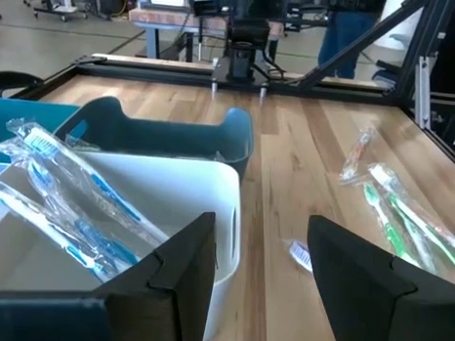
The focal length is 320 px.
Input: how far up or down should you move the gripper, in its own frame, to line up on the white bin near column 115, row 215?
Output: Go 0.072 meters down.
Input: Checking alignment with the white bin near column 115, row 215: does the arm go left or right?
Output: For the white bin near column 115, row 215, it's left.
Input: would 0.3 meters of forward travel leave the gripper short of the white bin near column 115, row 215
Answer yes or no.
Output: no
